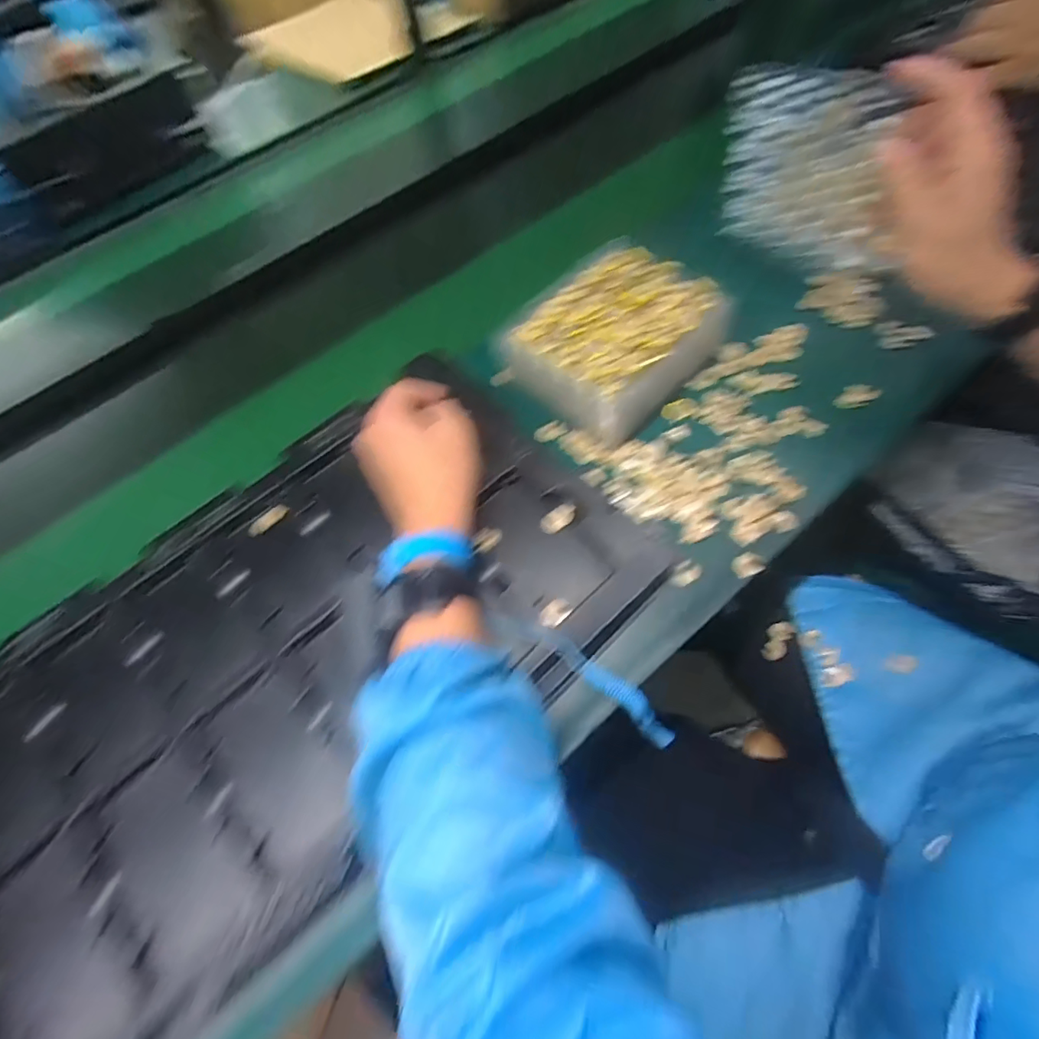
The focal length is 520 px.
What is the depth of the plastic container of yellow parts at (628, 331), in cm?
49.6
